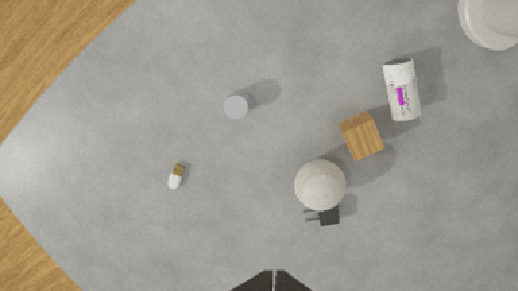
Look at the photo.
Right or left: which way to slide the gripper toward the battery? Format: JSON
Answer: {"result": "right"}
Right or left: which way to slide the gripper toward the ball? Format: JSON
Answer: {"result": "right"}
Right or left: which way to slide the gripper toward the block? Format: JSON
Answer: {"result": "right"}
